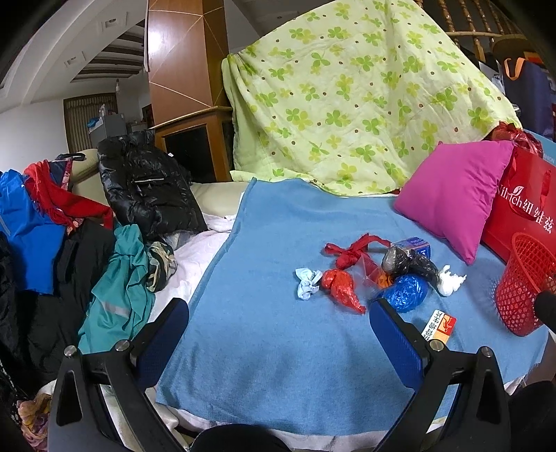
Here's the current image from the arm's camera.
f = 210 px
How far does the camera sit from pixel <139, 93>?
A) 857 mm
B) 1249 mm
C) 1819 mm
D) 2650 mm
D) 2650 mm
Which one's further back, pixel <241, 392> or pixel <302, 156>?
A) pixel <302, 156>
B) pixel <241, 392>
A) pixel <302, 156>
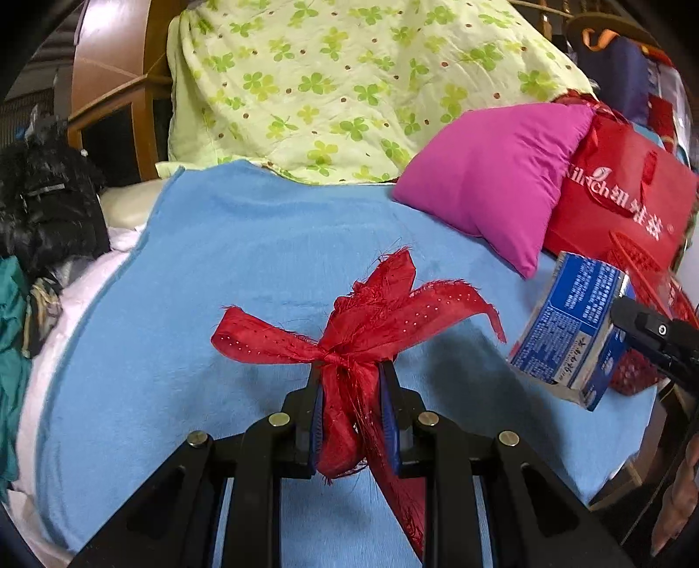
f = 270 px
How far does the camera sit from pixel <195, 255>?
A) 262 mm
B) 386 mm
B) 386 mm
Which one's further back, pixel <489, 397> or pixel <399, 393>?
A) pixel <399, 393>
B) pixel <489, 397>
B) pixel <489, 397>
